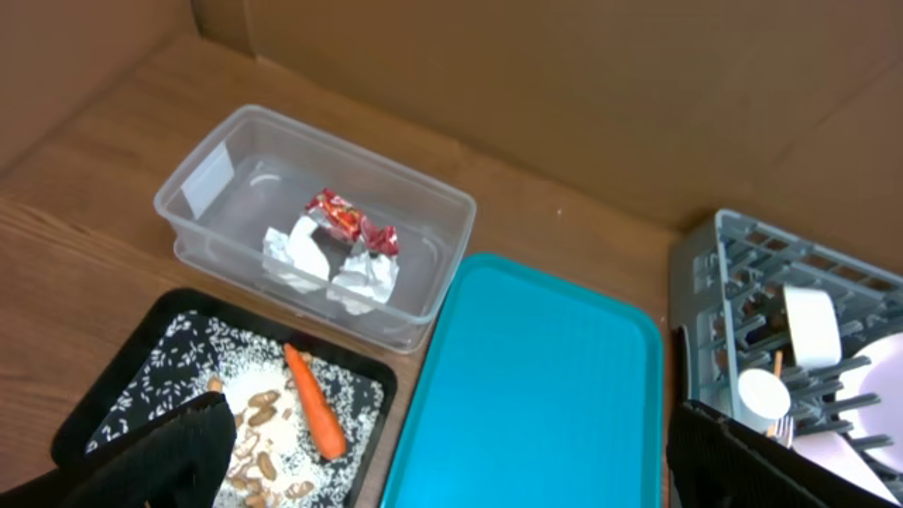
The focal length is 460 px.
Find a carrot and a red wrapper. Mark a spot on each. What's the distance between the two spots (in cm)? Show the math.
Carrot: pixel (328, 435), depth ≈ 45.6 cm
Red wrapper: pixel (333, 212), depth ≈ 59.4 cm
Difference across the image ≈ 23.7 cm
Depth difference = 59.4 - 45.6 = 13.8 cm
Total distance = √(difference across the image² + depth difference²) = √(23.7² + 13.8²) = 27.4 cm
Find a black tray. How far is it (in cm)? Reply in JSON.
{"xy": [184, 301], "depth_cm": 50.9}
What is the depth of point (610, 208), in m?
0.764
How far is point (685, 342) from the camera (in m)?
0.625
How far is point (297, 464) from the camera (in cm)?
46.0
